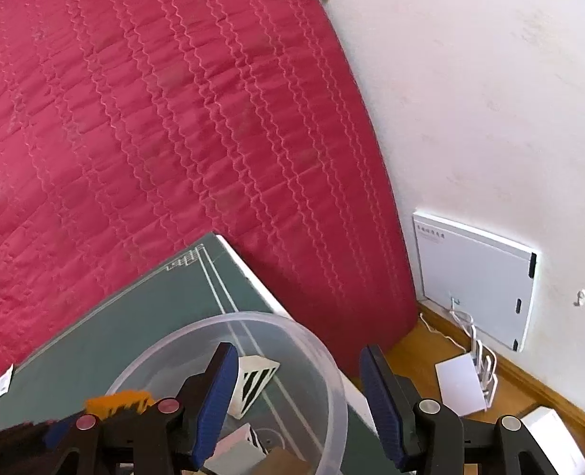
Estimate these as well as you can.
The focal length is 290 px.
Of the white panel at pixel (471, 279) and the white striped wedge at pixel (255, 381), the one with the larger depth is the white panel.
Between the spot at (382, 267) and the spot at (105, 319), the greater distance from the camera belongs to the spot at (382, 267).
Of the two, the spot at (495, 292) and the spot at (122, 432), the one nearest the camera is the spot at (122, 432).
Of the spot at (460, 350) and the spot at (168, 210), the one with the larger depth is the spot at (460, 350).
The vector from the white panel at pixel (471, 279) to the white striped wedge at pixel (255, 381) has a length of 70.8 cm.
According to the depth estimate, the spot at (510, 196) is 48.6 cm from the camera.
